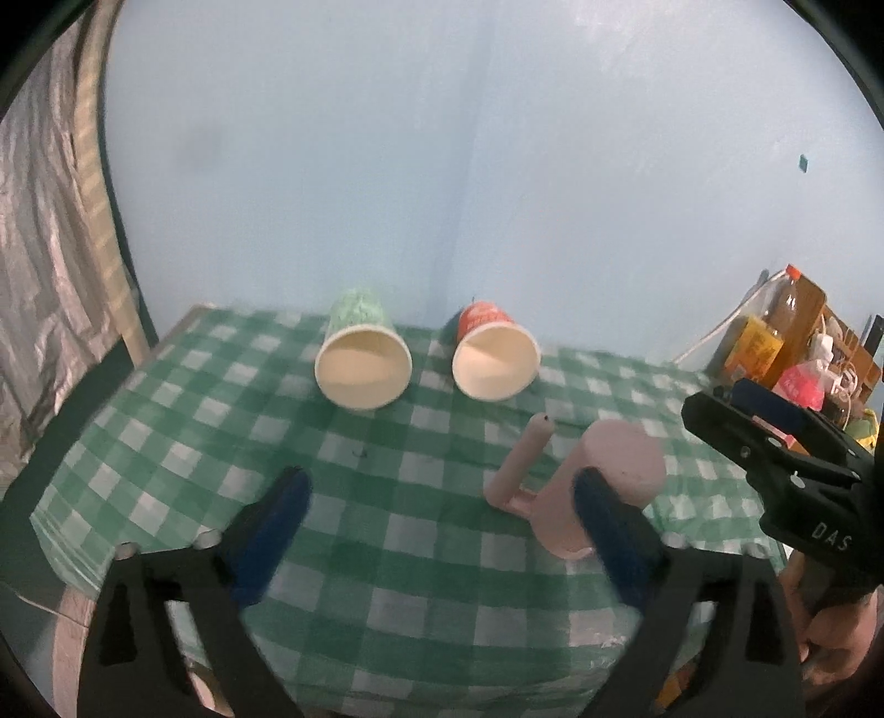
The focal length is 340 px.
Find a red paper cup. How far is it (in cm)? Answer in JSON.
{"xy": [495, 362], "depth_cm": 37.2}
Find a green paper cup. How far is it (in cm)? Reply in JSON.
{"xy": [363, 362], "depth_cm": 32.9}
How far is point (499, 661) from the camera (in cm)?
15.7
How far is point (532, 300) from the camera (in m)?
0.429
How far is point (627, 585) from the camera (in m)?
0.060
